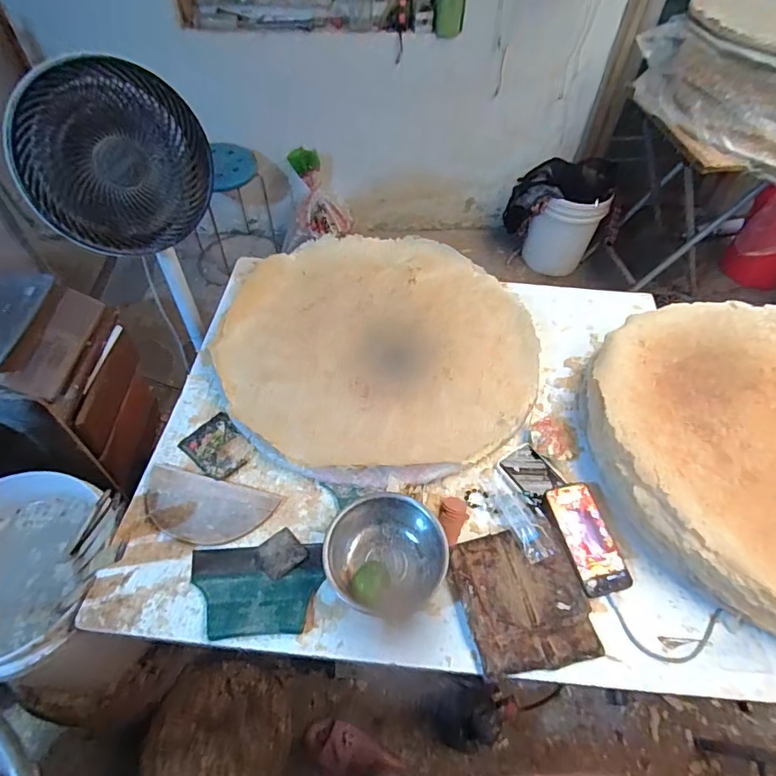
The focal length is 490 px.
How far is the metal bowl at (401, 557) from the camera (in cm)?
68.2
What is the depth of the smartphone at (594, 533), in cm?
72.3
